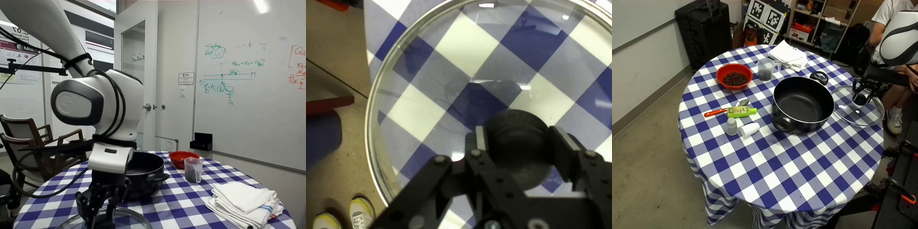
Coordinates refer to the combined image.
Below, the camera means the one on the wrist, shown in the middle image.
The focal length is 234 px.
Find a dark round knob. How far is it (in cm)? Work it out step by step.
Position in the image: (518, 151)
Opposite edges: (512, 109), (528, 189)
Apparent size = sqrt((528 - 512)^2 + (189 - 109)^2) = 82 px
True size ≈ 5.6 cm
Distance from the camera = focal length * true size / apparent size = 234 * 5.6 / 82 = 16.0 cm
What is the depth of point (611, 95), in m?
0.209
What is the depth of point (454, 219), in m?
0.246
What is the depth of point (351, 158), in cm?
109.0
